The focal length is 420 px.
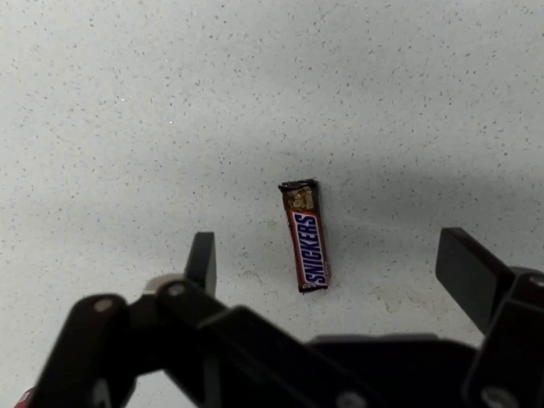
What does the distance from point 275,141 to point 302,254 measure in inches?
4.42

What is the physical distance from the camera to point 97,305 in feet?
0.341

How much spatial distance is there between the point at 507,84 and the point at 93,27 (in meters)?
0.350

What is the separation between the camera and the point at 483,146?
375 mm

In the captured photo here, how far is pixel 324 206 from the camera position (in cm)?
39.9

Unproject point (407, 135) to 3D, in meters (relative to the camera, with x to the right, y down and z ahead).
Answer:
(0.118, -0.060, 0.373)

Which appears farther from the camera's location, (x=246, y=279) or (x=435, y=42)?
(x=246, y=279)

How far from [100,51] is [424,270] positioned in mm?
365

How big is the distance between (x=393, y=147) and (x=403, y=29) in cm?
9.7

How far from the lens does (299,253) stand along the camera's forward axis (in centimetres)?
40.6

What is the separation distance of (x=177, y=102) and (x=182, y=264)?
16.4 cm

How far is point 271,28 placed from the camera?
34.5cm

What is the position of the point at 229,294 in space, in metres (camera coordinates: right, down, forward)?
(-0.045, 0.096, 0.435)

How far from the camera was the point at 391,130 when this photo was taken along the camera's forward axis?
0.372 m

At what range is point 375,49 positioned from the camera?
1.146 ft

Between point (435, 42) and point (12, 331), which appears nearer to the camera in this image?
point (435, 42)

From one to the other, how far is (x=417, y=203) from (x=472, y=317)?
267mm

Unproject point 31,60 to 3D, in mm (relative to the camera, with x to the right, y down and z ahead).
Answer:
(-212, -126, 356)

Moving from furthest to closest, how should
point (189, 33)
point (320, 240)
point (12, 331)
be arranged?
1. point (12, 331)
2. point (320, 240)
3. point (189, 33)

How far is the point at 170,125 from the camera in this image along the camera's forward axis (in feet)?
1.226

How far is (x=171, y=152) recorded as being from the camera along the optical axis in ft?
1.253

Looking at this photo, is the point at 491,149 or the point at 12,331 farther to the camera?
the point at 12,331

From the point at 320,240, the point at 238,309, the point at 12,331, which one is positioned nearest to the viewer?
the point at 238,309
